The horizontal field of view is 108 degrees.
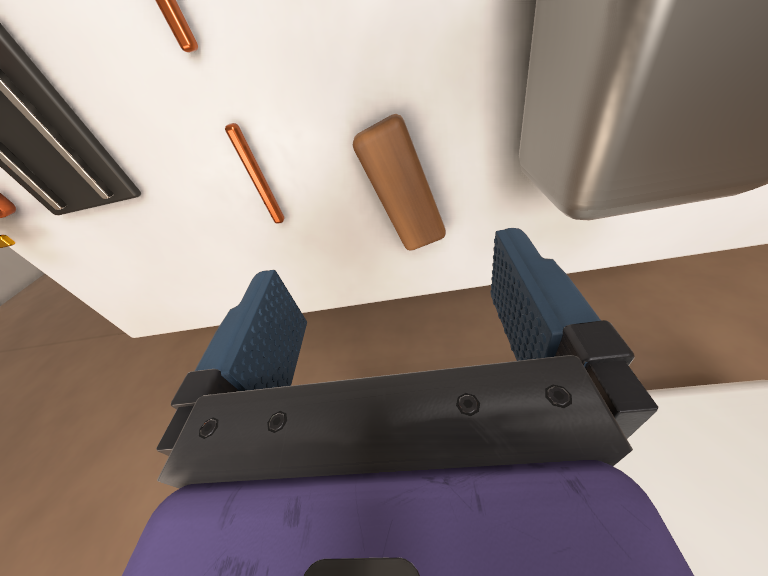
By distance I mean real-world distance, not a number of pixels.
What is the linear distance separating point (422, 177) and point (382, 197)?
0.167 feet

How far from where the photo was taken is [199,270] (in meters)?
0.444

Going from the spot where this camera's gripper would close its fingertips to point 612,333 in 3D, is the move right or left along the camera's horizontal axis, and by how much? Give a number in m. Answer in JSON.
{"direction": "right", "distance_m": 0.054}

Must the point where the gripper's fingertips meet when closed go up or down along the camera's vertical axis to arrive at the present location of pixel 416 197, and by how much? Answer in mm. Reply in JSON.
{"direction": "up", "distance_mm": 104}

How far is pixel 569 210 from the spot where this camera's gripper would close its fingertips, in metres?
0.197

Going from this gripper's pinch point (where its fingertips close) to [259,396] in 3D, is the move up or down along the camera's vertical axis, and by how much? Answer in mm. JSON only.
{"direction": "down", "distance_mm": 30}

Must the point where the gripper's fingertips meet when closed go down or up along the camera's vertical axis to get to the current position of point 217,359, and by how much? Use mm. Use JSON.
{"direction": "down", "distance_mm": 26}

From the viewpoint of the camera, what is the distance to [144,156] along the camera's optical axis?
1.072ft

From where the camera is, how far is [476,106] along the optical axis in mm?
294

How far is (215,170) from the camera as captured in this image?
338 millimetres

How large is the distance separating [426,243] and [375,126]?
153 millimetres

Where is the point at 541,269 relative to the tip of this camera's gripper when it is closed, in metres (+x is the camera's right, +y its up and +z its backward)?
(0.049, 0.003, 0.041)

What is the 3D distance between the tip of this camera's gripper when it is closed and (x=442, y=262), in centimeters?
31.8

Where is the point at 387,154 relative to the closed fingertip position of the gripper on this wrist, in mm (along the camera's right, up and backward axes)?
(2, 140, -166)

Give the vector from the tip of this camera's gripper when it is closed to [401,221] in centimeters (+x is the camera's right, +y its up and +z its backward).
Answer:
(2.0, 8.1, -22.1)

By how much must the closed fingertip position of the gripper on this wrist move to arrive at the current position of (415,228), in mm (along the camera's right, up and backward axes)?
(39, 74, -228)

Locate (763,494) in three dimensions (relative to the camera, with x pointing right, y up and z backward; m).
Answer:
(0.405, -0.220, -0.298)

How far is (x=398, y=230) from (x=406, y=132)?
11.4 cm

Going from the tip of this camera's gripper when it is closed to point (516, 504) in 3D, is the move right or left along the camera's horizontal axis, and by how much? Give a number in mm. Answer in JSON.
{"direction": "right", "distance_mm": 20}

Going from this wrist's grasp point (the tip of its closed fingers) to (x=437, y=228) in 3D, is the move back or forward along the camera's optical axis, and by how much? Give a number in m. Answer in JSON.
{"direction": "forward", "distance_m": 0.228}
